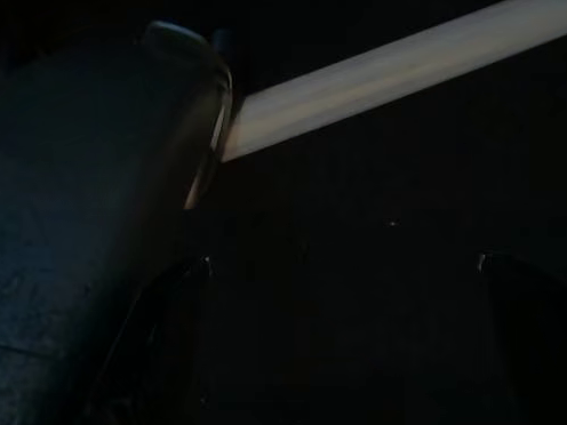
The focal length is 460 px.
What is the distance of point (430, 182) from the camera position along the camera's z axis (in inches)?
17.45

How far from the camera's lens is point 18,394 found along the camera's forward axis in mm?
71

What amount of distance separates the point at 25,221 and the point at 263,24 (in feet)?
1.347

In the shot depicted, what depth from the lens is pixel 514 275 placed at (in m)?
0.092

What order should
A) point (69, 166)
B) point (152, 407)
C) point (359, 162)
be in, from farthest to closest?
point (359, 162) → point (69, 166) → point (152, 407)

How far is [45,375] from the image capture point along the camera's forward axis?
0.236ft

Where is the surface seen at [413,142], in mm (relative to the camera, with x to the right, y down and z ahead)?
(124, -67, 437)

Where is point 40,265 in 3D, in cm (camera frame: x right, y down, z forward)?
(-4.4, 1.0, 8.7)

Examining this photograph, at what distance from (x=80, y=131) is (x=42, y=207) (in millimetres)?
24

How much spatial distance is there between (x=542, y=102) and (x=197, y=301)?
1.426ft

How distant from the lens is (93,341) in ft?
0.255

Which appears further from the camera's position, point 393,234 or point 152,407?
point 393,234

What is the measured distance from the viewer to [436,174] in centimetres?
44.1

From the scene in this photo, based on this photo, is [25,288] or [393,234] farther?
[393,234]

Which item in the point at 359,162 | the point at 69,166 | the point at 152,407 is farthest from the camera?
the point at 359,162

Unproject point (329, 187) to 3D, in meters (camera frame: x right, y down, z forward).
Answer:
(0.046, -0.024, 0.457)

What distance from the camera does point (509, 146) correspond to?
0.431 meters

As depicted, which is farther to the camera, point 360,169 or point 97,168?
point 360,169

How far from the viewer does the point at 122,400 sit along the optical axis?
0.065m

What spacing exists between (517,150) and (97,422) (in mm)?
453

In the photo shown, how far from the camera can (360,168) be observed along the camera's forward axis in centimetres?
44.8

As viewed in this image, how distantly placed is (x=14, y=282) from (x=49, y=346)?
0.017 m
